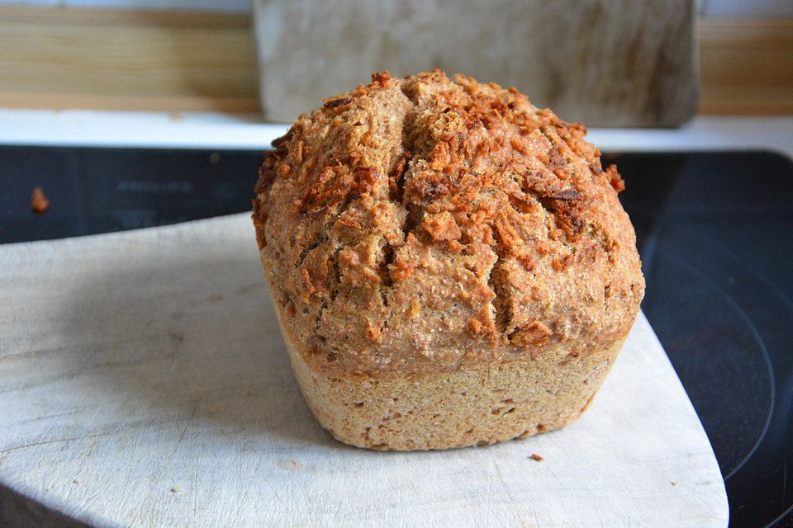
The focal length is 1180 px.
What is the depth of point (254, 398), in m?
0.466
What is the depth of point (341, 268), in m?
0.407
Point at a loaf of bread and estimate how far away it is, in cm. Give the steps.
Position in the image: (444, 261)
Edge pixels: (296, 123), (590, 400)
Span in pixels = √((590 - 296)² + (400 - 123)²) = 404 px
True span ≈ 14.5 cm
Distance = focal length · true span / span in pixels = 1180 · 14.5 / 404 = 42.4 cm
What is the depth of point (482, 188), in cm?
41.8
